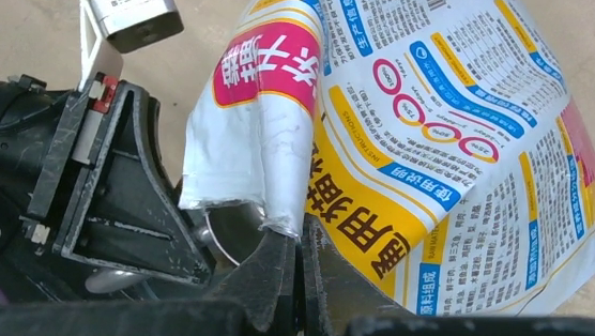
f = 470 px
i need the depth for the spot at pixel (240, 109)
I need it in millimeters. -> 164 mm
From the camera's point of view, which is nearer: the spot at pixel (1, 181) or the spot at pixel (455, 63)? -> The spot at pixel (455, 63)
Given the spot at pixel (394, 307) and the spot at pixel (70, 149), return the one farther from the camera. -> The spot at pixel (70, 149)
If I'm looking through this camera, how far away is the spot at pixel (538, 247)? I need it in millimeters. -> 228 mm
Estimate the distance from the camera to the spot at pixel (468, 275). I need it in millimeters. -> 201 mm
Report the point-to-point distance between the spot at pixel (70, 149) and the spot at pixel (455, 63). I need it in millimeters. -> 199 mm
Not the pixel distance, the real one: how far is the spot at pixel (468, 275) from the spot at pixel (240, 109)? I need it in millimeters. -> 121 mm
